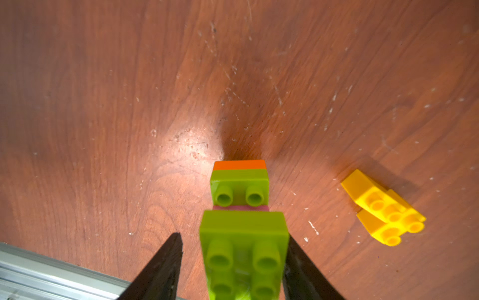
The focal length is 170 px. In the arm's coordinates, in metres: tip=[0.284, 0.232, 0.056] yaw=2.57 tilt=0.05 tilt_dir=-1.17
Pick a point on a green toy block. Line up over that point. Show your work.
Green toy block: pixel (238, 186)
Spot straight below the gripper: (232, 242)
Gap right in the image ≈ 0.003 m
Gap up in the image ≈ 0.025 m
Image right, in the arm's axes = (cos(yaw), sin(yaw)) = (cos(2.57), sin(2.57)) = (-0.841, 0.541)
Image up, in the arm's axes = (-sin(yaw), cos(yaw)) = (-0.541, -0.841)
Move = gap right × image right + gap up × image up = 0.003 × (-0.841, 0.541) + 0.025 × (-0.541, -0.841) = (-0.016, -0.019) m
Target = tip + move = (0.284, 0.232) + (-0.016, -0.019) = (0.268, 0.213) m
Length of the move = √((-0.016)² + (-0.019)²) = 0.025 m
Lined up before the move (within 0.02 m)? 0.025 ≥ 0.02, so no
